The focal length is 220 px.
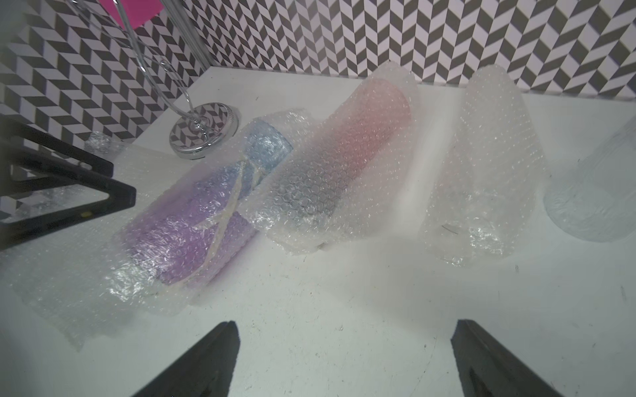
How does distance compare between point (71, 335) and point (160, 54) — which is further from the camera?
point (160, 54)

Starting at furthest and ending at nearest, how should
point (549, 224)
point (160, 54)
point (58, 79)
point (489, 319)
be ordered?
1. point (160, 54)
2. point (58, 79)
3. point (549, 224)
4. point (489, 319)

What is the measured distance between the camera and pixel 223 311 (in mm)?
286

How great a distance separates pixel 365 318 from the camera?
25.2cm

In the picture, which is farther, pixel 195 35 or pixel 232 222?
pixel 195 35

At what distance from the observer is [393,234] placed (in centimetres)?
29.3

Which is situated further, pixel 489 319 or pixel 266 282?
pixel 266 282

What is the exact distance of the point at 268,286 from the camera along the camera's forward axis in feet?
0.953

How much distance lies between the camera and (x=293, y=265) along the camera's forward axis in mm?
297

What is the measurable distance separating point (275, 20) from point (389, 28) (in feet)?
0.841

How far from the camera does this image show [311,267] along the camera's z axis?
0.952 feet

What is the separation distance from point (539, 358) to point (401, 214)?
0.184 meters

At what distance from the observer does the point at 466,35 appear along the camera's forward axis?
0.390 m

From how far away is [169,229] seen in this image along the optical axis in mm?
269

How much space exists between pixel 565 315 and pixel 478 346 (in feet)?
0.814

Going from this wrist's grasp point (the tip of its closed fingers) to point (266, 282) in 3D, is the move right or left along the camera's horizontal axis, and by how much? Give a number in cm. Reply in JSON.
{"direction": "left", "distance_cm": 8.1}

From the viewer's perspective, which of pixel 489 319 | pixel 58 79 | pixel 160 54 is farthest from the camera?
pixel 160 54

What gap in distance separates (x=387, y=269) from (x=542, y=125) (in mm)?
344

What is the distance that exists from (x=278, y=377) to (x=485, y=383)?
226 millimetres

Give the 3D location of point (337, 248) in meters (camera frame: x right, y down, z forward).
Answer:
(0.019, 0.057, 0.296)

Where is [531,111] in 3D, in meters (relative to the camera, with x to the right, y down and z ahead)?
(0.354, -0.145, 0.378)

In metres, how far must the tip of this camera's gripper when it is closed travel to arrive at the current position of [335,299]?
0.181

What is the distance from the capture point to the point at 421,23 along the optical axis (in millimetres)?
402

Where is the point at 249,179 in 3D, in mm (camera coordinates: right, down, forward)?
(-103, -30, 311)

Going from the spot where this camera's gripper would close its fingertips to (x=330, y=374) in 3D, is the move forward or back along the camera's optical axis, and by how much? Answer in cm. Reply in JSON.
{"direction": "forward", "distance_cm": 13.8}

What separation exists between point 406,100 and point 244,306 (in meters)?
0.372

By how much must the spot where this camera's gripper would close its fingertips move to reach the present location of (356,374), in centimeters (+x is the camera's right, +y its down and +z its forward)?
(2.9, 11.4, 13.5)
